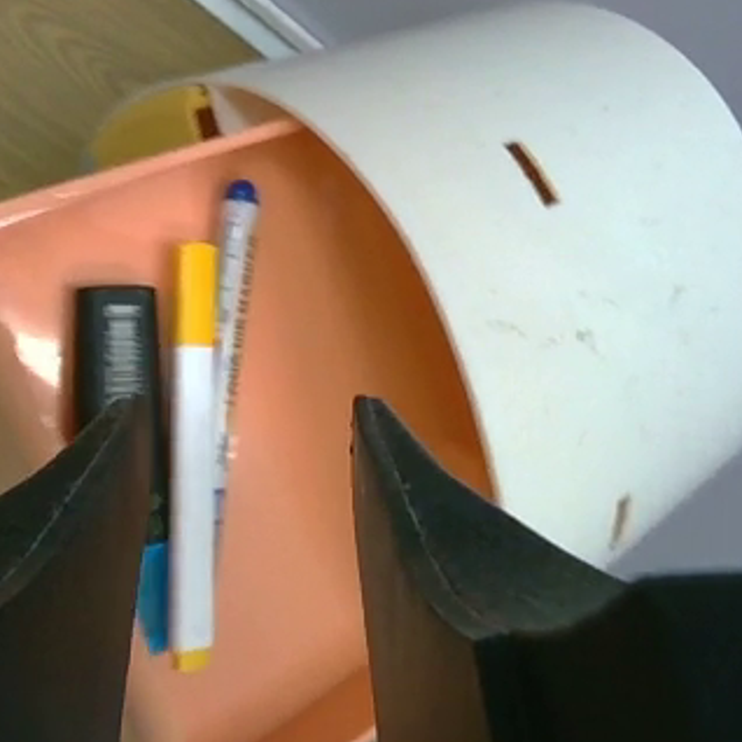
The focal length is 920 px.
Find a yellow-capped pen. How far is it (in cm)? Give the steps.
Position in the image: (194, 386)
Edge pixels: (193, 243), (193, 670)
Apparent size = 670 - 243 = 427 px
Real size ≈ 11.7 cm
Distance from the camera = focal length · real size / apparent size = 920 · 11.7 / 427 = 25.2 cm
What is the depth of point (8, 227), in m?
0.241
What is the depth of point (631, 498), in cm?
27.3
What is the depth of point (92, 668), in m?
0.101
